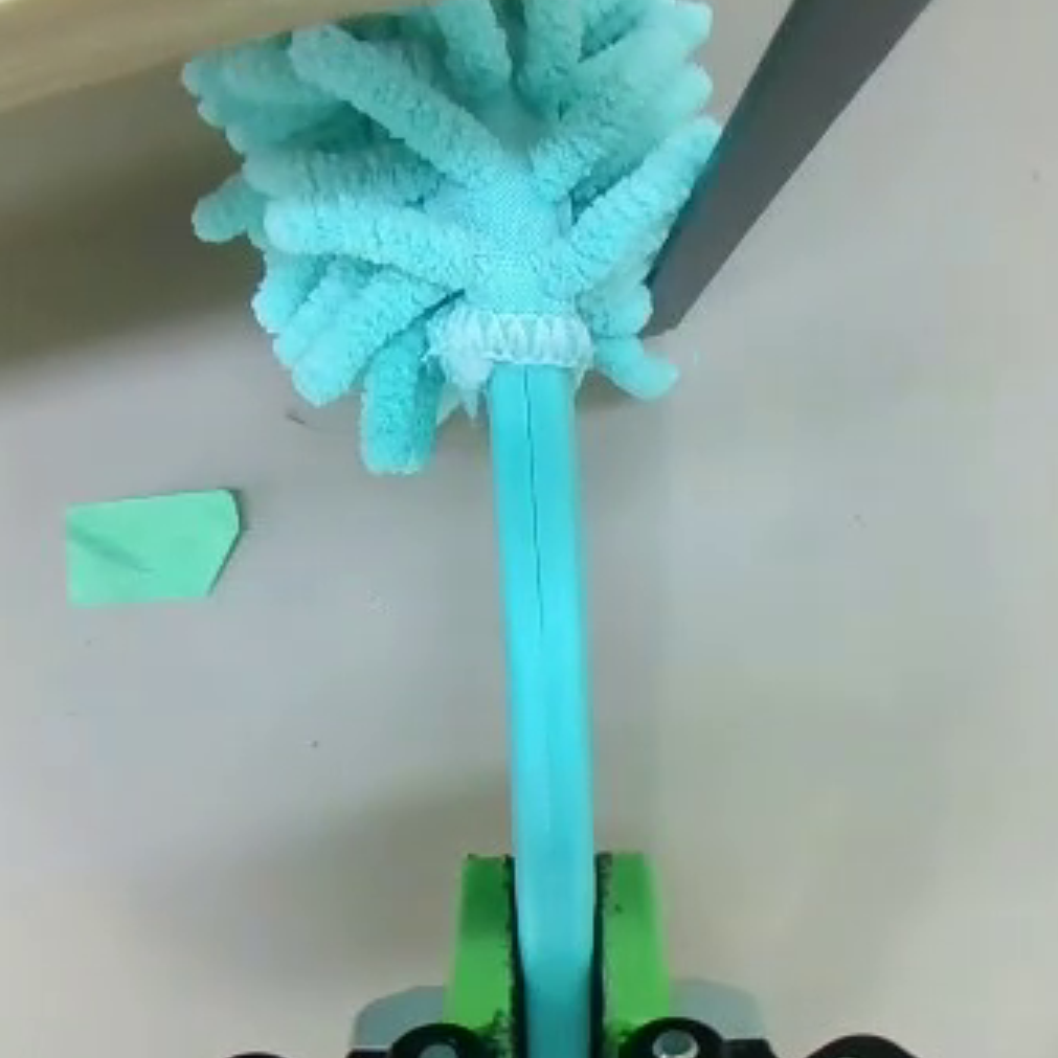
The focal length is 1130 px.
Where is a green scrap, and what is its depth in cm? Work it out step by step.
Location: (139, 547)
Edges: (149, 498), (157, 601)
Size in pixels = √((157 - 149)² + (601 - 498)²) = 103 px
Actual size ≈ 2.1 cm
Distance = focal length × actual size / size in pixels = 1130 × 2.1 / 103 = 23.0 cm
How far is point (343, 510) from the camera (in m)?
0.221
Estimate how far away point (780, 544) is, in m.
0.223
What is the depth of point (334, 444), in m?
0.220
